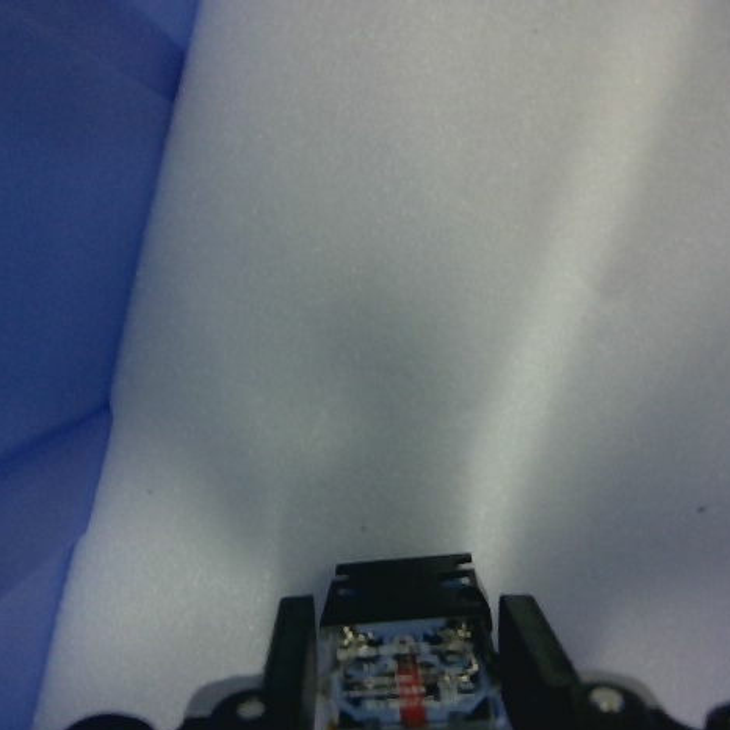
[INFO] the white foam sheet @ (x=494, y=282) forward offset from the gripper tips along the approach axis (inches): 0.6
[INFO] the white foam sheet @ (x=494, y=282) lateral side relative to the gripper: right
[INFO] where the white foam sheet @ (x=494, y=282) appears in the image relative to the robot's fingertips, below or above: above
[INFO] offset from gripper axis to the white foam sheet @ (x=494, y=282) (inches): right 0.8, then up 3.1
